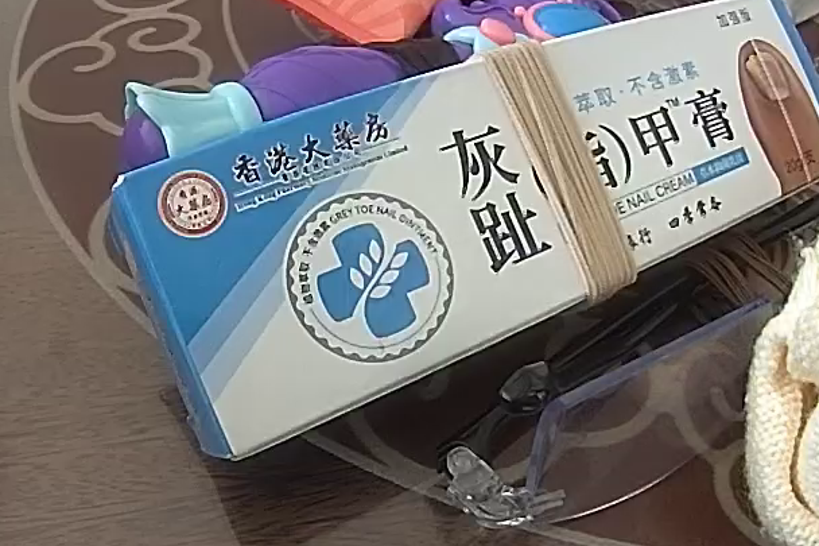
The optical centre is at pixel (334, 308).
**I need the 3D location of the purple toy in the camera's coordinate frame (x right, y down, z forward). What is it in cm?**
(0.2, -4.7, 13.8)

